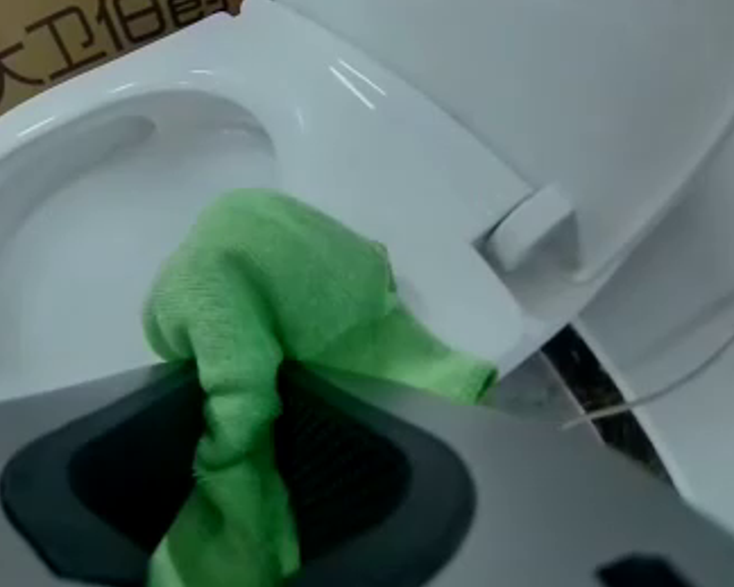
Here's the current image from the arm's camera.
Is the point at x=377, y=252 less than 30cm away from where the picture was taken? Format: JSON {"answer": true}
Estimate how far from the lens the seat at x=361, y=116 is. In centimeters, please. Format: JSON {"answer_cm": 18.0}
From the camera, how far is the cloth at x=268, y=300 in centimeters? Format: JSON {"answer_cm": 10.8}
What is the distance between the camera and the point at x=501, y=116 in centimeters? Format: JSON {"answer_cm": 14.7}
